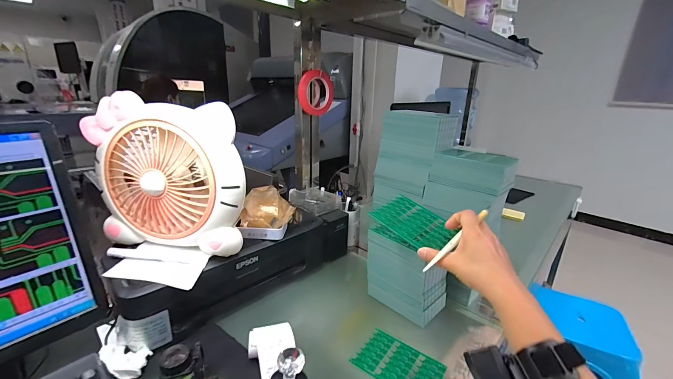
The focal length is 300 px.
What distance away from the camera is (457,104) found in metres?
1.907

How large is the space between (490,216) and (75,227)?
2.186ft

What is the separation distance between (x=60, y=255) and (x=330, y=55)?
1.878 meters

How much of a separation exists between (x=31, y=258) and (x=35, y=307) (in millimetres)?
66

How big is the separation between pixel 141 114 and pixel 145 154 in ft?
0.209

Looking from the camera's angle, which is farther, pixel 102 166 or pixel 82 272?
pixel 102 166

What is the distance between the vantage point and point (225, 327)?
1.821 ft

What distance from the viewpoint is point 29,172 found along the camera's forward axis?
1.271ft

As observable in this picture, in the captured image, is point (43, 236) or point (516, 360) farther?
point (43, 236)

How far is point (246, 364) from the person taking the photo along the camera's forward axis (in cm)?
45.9

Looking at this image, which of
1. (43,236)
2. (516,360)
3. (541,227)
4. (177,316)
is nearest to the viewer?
(516,360)

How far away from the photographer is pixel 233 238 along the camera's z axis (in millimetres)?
505

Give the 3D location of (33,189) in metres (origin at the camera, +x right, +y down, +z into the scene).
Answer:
(-0.395, 0.000, 0.391)

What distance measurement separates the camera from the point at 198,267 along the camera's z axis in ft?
1.607

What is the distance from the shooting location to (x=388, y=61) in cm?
169.6

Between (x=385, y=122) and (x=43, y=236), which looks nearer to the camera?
(x=43, y=236)

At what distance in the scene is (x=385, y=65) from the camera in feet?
5.647

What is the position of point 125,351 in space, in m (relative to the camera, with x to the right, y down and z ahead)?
(-0.327, 0.252, 0.466)

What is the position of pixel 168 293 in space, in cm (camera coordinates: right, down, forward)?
(-25.7, 15.9, 46.0)

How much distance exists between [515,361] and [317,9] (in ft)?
2.632

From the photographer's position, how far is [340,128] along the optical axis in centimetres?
199.3

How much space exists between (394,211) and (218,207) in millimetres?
290

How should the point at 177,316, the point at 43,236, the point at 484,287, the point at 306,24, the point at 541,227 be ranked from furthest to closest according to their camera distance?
1. the point at 541,227
2. the point at 306,24
3. the point at 177,316
4. the point at 43,236
5. the point at 484,287
